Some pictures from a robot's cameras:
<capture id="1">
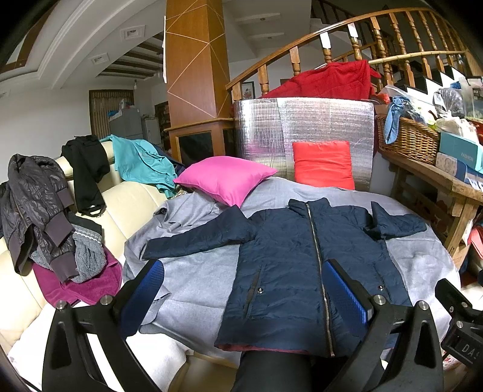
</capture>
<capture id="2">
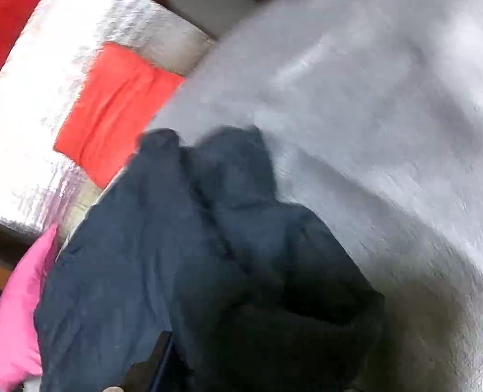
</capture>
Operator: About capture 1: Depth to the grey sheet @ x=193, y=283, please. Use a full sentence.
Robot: The scene depth at the grey sheet @ x=193, y=283 is 45.3 cm.
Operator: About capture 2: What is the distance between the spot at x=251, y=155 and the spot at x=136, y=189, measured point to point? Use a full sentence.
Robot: The spot at x=251, y=155 and the spot at x=136, y=189 sit about 11.7 cm from each other.
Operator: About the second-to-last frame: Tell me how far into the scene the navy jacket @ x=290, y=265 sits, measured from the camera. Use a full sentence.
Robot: From where the picture was taken, the navy jacket @ x=290, y=265 is about 45.4 cm away.
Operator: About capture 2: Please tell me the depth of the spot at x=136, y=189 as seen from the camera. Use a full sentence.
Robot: The depth of the spot at x=136, y=189 is 24.1 cm.
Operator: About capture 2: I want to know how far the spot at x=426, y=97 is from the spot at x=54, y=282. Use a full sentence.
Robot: Between the spot at x=426, y=97 and the spot at x=54, y=282, the distance is 35.5 cm.
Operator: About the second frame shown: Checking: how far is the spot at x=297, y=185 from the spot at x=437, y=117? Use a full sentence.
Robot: Measured point to point, the spot at x=297, y=185 and the spot at x=437, y=117 are 8.0 cm apart.
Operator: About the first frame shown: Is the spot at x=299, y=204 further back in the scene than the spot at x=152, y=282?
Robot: yes
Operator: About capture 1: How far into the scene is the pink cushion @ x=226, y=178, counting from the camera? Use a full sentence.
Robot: The picture puts the pink cushion @ x=226, y=178 at a depth of 80.9 cm.
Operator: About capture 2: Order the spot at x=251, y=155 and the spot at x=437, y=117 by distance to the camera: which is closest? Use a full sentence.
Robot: Of the spot at x=251, y=155 and the spot at x=437, y=117, the shallower in depth is the spot at x=437, y=117.
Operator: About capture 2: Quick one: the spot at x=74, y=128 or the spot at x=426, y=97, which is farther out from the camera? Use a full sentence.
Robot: Out of the spot at x=426, y=97 and the spot at x=74, y=128, the one further from the camera is the spot at x=74, y=128.
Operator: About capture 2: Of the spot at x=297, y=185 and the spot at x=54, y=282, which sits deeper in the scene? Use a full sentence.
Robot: Of the spot at x=297, y=185 and the spot at x=54, y=282, the one sitting further away is the spot at x=54, y=282.
